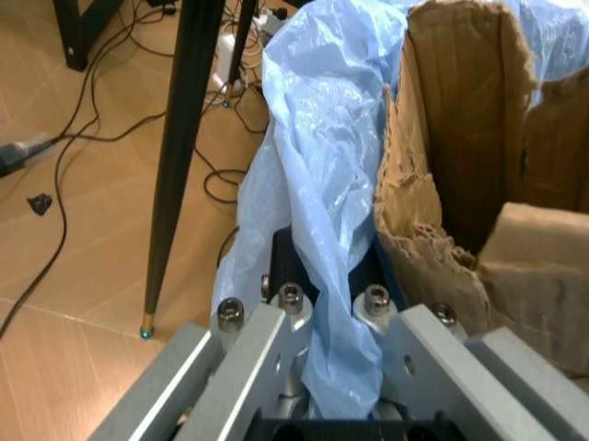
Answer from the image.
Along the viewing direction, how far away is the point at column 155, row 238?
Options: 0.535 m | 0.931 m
0.535 m
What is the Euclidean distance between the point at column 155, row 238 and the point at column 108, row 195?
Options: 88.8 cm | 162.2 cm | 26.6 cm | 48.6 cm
48.6 cm
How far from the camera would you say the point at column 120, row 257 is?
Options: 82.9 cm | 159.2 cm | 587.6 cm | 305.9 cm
82.9 cm
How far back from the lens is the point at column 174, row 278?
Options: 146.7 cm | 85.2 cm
85.2 cm
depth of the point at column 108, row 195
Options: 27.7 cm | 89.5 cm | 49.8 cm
89.5 cm
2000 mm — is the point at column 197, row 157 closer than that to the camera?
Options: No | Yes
Yes
